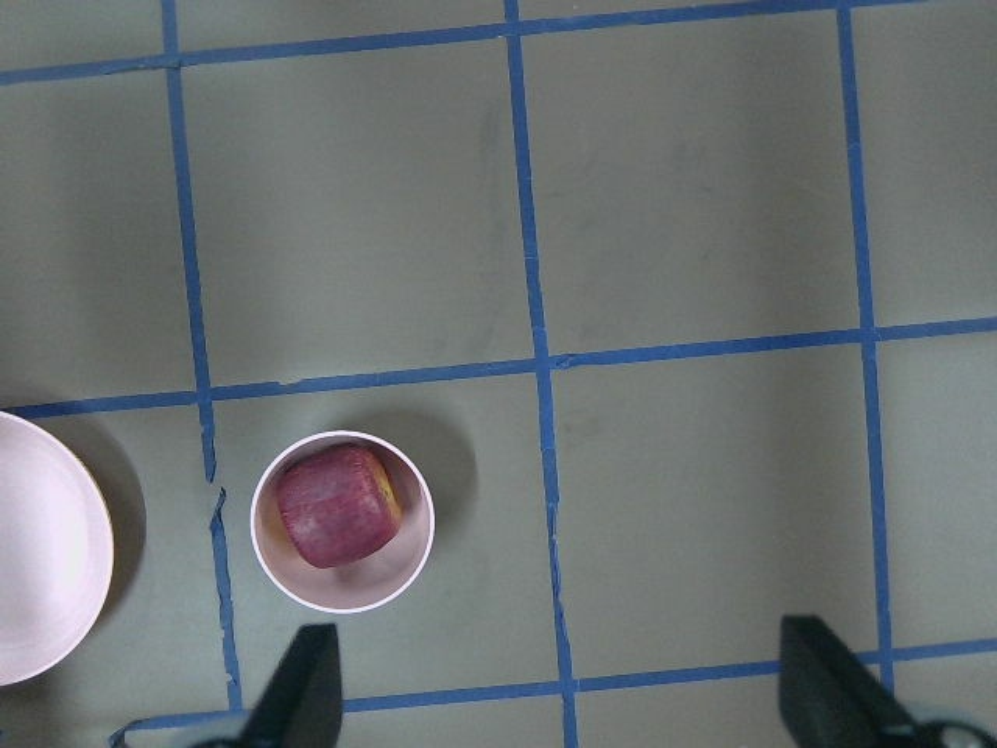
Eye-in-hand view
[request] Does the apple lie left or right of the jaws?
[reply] left
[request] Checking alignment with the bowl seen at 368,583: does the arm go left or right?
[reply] left
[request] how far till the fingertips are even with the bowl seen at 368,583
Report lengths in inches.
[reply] 12.7
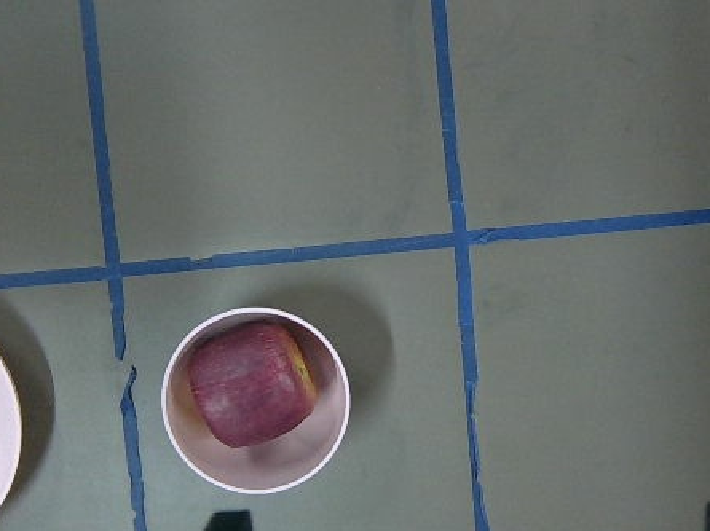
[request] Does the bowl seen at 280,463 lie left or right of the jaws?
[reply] left
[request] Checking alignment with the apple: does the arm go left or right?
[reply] left
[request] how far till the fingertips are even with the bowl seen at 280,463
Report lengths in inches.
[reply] 12.7
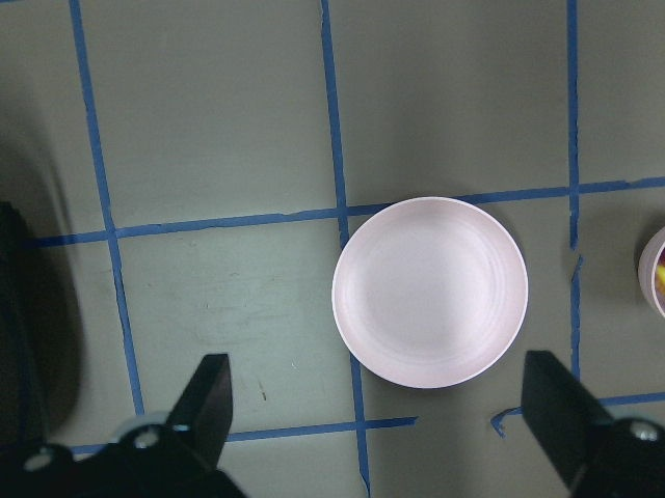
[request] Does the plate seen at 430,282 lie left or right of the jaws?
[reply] right
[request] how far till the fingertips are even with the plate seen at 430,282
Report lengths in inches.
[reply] 13.3
